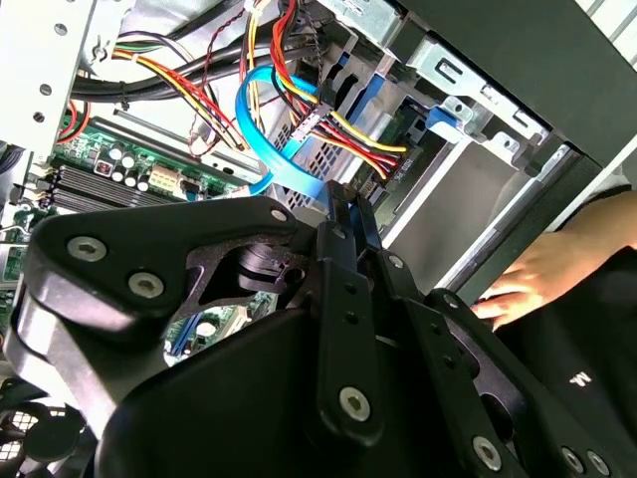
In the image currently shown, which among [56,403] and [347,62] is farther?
[56,403]

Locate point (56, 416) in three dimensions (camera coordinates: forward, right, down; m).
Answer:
(0.323, -0.217, 0.149)

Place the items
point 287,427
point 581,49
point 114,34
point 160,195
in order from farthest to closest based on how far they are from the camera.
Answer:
point 160,195 → point 114,34 → point 581,49 → point 287,427

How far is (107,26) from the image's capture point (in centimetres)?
20.4

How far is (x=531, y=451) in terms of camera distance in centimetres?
8.3

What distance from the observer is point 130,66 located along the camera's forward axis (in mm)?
264

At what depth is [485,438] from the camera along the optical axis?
0.069m

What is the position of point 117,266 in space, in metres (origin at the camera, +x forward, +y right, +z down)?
(0.070, -0.036, 0.005)

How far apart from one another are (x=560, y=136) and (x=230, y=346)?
0.588ft

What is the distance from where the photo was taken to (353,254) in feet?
0.382

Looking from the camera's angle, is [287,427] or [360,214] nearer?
[287,427]

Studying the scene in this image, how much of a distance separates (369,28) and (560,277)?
0.438 m

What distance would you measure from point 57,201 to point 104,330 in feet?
0.896

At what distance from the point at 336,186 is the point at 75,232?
0.331 ft

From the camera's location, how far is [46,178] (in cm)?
26.9

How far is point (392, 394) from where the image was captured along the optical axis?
0.079 metres

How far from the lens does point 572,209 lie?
0.468 m

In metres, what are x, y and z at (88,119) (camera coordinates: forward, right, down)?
(0.275, -0.162, -0.084)

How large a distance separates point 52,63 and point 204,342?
0.340m

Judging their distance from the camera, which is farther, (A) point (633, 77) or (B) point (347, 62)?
(B) point (347, 62)

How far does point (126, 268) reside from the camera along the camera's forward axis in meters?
0.071

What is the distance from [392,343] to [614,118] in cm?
16.1

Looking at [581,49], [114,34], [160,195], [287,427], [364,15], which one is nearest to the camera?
[287,427]
